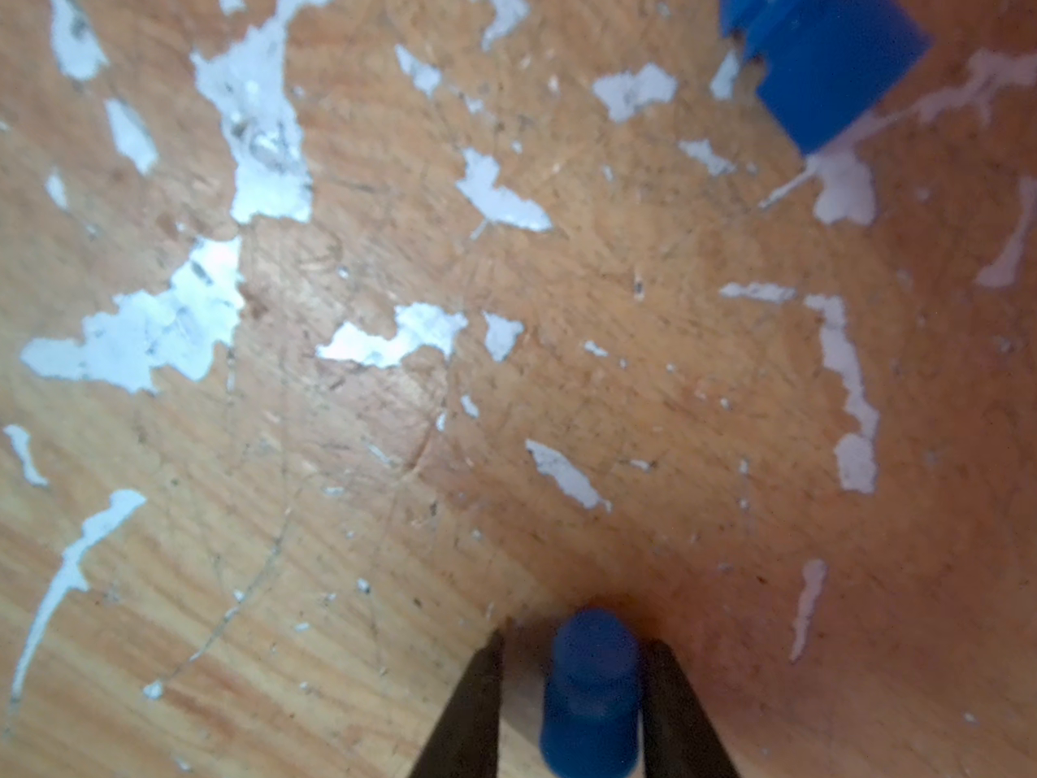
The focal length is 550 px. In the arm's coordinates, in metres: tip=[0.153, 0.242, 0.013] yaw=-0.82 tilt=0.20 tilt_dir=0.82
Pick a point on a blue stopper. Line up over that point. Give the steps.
Blue stopper: pixel (592, 684)
Spot straight below the gripper: (577, 676)
Error right in the image: about 0.003 m
Error up in the image: about 0.007 m
Image right, in the arm's axes = (cos(yaw), sin(yaw)) = (cos(-0.82), sin(-0.82)) = (0.682, -0.731)
Image up, in the arm's axes = (-sin(yaw), cos(yaw)) = (0.731, 0.682)
Move = error right * image right + error up * image up = 0.003 * (0.682, -0.731) + 0.007 * (0.731, 0.682) = (0.007, 0.003) m
Goal = tip + move = (0.153, 0.242) + (0.007, 0.003) = (0.160, 0.245) m
Distance to move = sqrt(0.007^2 + 0.003^2) = 0.008 m
Lined up already (within 0.02 m)? 0.008 < 0.02, so yes
